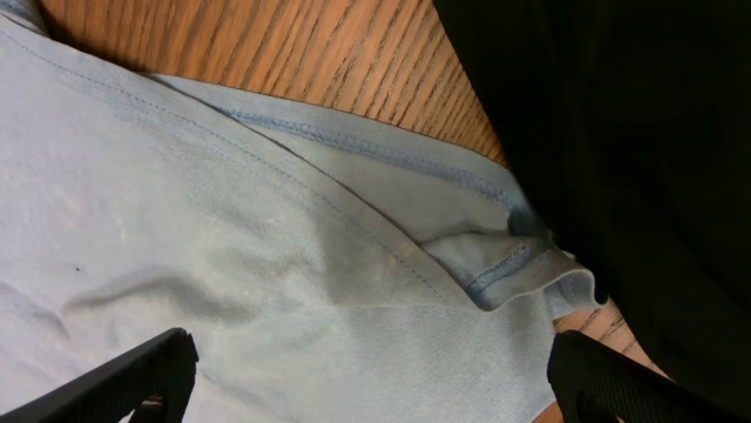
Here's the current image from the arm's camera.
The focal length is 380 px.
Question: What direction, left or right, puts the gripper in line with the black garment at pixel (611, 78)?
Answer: right

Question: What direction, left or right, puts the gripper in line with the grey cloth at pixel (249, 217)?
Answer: left

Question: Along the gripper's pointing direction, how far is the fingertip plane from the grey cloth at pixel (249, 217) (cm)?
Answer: 8.0cm

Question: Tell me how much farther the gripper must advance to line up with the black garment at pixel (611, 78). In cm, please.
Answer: 5.8cm

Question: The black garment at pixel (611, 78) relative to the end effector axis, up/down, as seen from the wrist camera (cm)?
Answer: 5.9cm up

